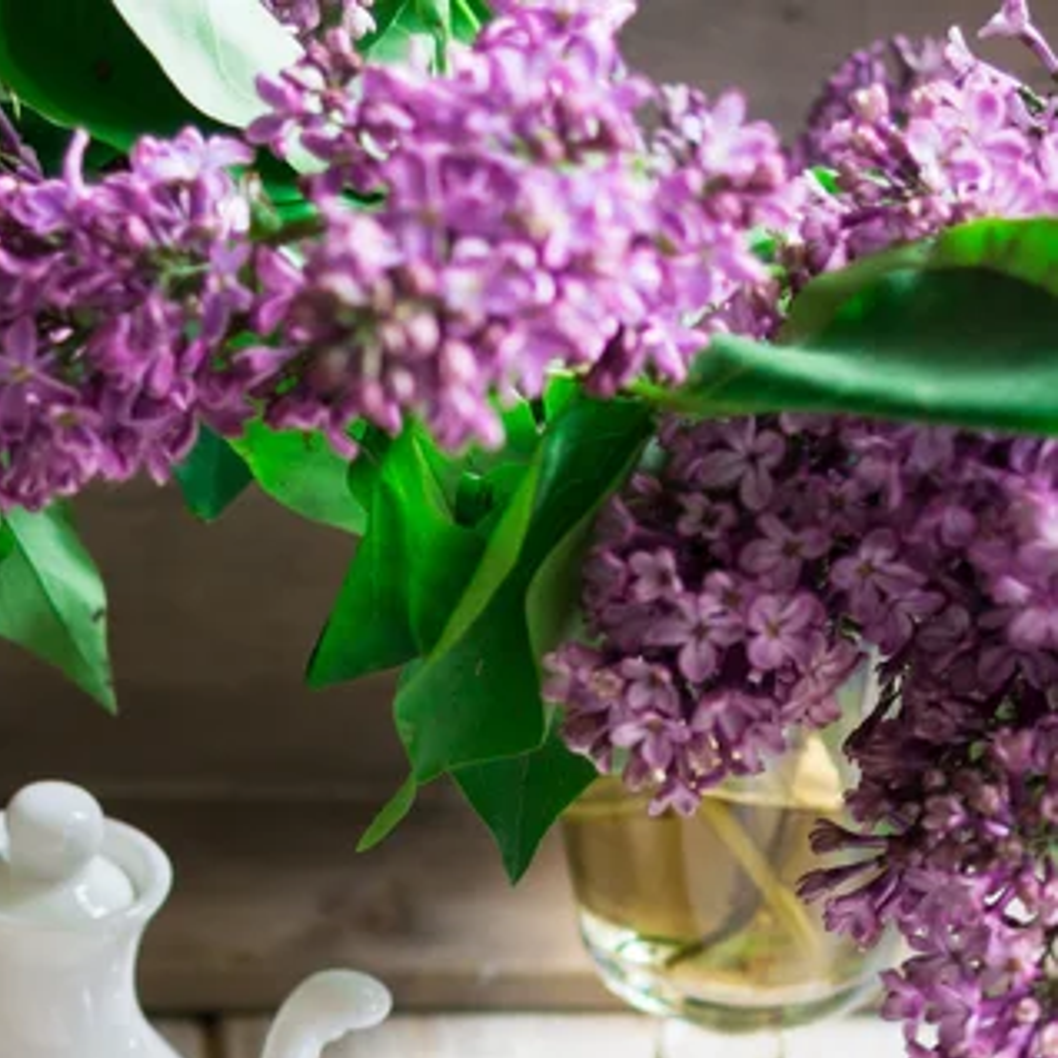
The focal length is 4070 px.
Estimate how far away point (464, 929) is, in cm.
89.9
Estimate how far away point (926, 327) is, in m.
0.57
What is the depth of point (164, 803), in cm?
89.9
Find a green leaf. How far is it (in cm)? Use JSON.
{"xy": [497, 600], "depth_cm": 60.0}
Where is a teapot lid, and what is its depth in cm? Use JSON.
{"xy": [51, 863], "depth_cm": 70.5}
